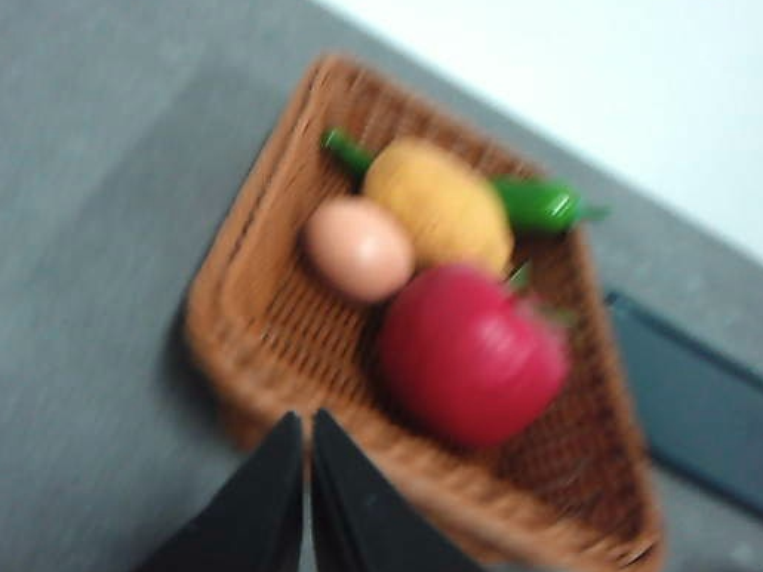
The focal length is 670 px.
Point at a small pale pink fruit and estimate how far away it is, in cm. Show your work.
Pixel: (359, 249)
Edge pixels: (324, 281), (388, 218)
Size in pixels = √((388 − 324)² + (281 − 218)²) = 90 px
Real size ≈ 4.5 cm
Depth = focal length × real size ÷ size in pixels = 670 × 4.5 ÷ 90 = 33.5 cm
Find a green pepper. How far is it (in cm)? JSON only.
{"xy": [542, 202], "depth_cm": 40.2}
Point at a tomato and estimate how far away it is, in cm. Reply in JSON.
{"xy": [471, 353], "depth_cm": 25.8}
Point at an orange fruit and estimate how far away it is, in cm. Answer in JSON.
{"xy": [440, 205], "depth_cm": 35.0}
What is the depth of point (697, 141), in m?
0.733
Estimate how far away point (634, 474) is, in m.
0.264
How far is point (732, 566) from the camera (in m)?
0.362
